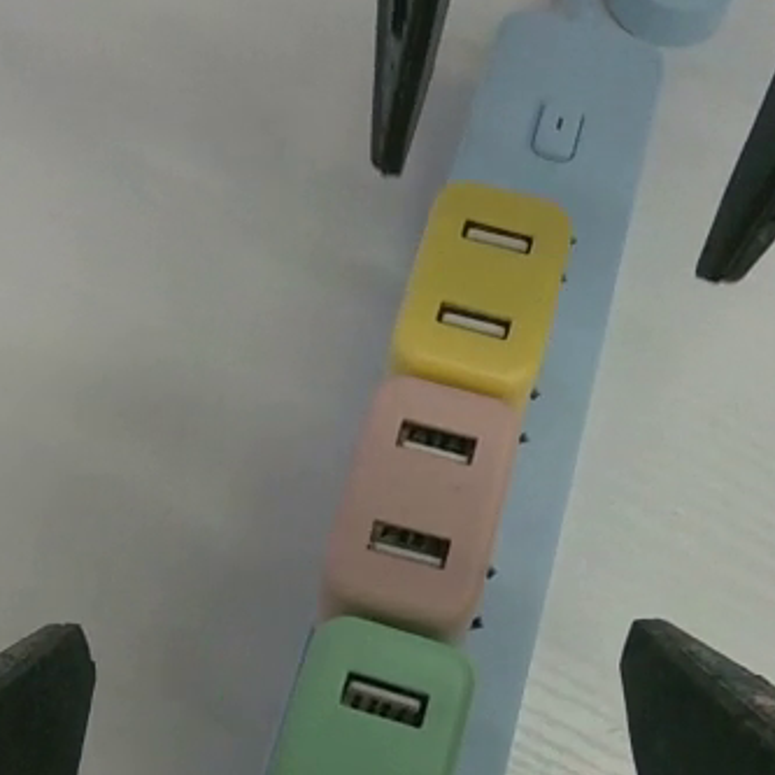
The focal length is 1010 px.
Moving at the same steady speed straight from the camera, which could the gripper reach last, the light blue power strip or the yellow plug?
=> the light blue power strip
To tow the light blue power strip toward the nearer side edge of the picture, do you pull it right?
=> yes
